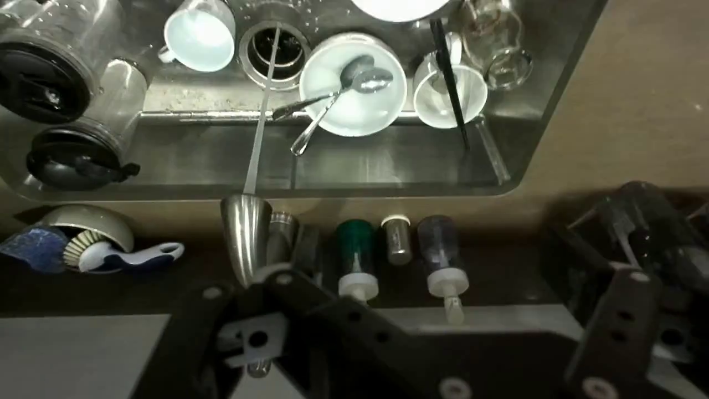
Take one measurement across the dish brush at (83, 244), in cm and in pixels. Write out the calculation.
Physical size: about 6.2 cm
Edge pixels: (66, 263), (95, 232)
Size in the image = sqrt((95 - 66)^2 + (263 - 232)^2) = 42 px
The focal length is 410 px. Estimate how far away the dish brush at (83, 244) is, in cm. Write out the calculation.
Depth = focal length * physical size / size in the image = 410 * 6.2 / 42 = 60.5 cm
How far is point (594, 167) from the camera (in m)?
0.58
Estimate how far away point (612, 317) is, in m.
0.09
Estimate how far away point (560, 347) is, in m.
0.09
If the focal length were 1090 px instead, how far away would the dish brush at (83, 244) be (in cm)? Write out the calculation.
Depth = focal length * physical size / size in the image = 1090 * 6.2 / 42 = 160.9 cm
